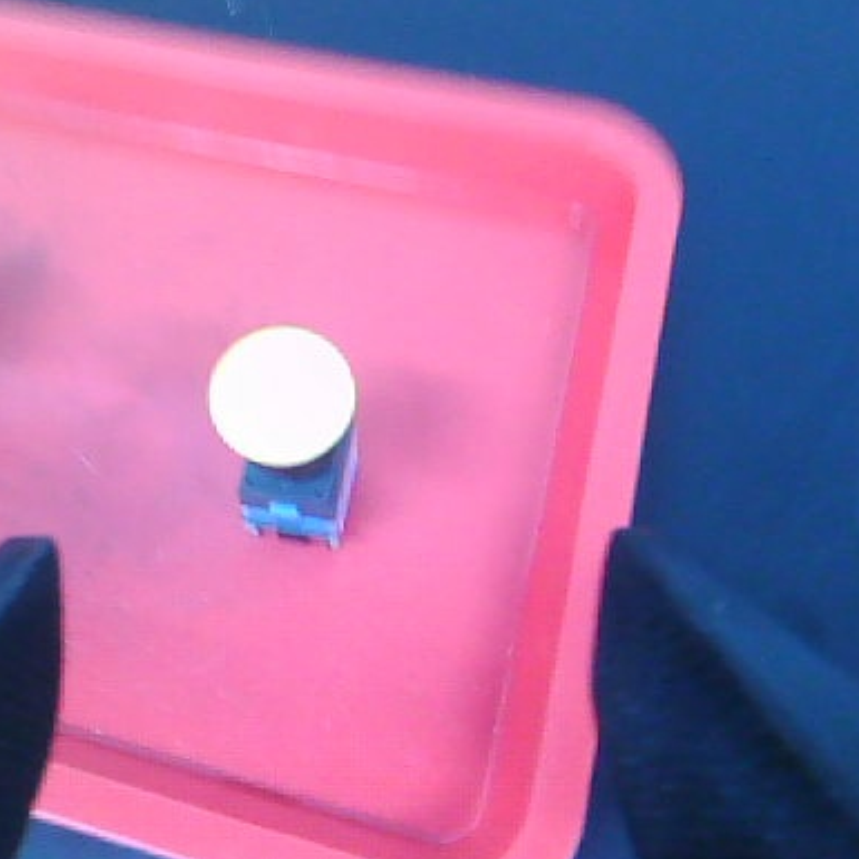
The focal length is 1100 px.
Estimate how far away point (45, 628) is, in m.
0.100
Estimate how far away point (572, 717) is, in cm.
30.1
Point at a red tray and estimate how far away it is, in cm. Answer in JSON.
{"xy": [355, 726], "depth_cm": 32.5}
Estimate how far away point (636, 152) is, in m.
0.380
